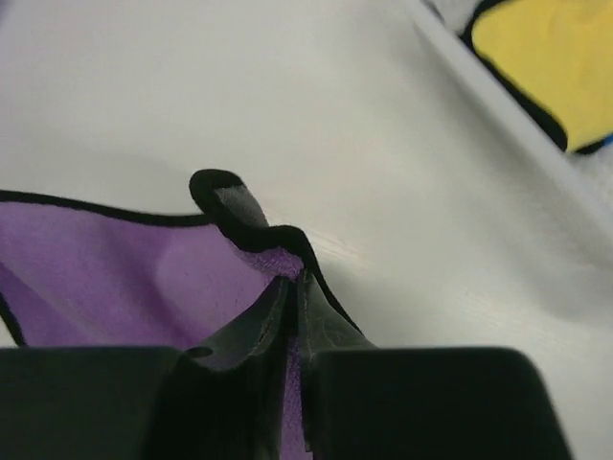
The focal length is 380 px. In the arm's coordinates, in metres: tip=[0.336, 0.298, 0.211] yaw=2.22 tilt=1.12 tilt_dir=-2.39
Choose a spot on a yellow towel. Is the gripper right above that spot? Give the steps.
Yellow towel: at (550, 47)
Going straight down, the gripper lands at: (348, 304)
Offset right in the image ≈ 0.167 m
Offset up in the image ≈ 0.188 m
Image right, in the arm's axes = (cos(yaw), sin(yaw)) = (cos(2.22), sin(2.22)) = (-0.605, 0.797)
Image up, in the arm's axes = (-sin(yaw), cos(yaw)) = (-0.797, -0.605)
Move = offset right × image right + offset up × image up = 0.167 × (-0.605, 0.797) + 0.188 × (-0.797, -0.605) = (-0.251, 0.019) m
New position = tip + move = (0.336, 0.298) + (-0.251, 0.019) = (0.085, 0.317) m
Distance to move = √((-0.251)² + 0.019²) = 0.252 m
Lined up (within 0.02 m)? 0.252 ≥ 0.02, so no
